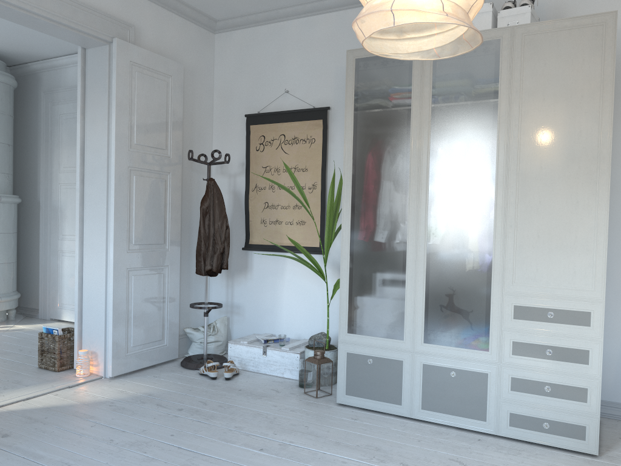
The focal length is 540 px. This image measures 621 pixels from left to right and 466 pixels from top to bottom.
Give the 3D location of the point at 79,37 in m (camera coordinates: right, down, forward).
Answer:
(-1.53, -1.36, 3.57)

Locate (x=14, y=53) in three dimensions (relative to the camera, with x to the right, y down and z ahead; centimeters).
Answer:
(-306, -197, 557)

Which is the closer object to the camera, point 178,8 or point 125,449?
point 125,449

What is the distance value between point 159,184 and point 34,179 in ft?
9.27

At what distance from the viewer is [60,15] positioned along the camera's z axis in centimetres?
333

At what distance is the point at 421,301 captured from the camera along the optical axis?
307cm

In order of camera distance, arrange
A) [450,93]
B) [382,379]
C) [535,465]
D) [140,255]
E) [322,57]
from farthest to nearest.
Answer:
[450,93] → [322,57] → [140,255] → [382,379] → [535,465]

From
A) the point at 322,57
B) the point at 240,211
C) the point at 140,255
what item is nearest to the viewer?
the point at 140,255

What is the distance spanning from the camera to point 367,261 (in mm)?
6185

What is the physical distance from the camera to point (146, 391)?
3502 millimetres

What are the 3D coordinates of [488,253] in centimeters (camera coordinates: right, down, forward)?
(175, 10, 527)

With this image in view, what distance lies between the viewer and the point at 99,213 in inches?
149

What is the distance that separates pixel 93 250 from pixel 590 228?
3.14 meters

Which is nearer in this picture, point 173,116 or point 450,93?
point 173,116

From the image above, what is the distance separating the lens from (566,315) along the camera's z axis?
2.71 meters

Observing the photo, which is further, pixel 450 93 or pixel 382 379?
pixel 450 93

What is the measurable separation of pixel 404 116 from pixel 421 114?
3.27 meters

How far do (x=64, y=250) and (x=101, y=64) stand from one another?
267 centimetres

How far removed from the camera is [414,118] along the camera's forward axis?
3069mm

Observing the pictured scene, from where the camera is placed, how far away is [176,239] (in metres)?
4.24

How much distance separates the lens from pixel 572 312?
8.84ft

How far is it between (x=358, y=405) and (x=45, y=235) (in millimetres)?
4259

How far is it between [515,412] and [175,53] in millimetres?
3530
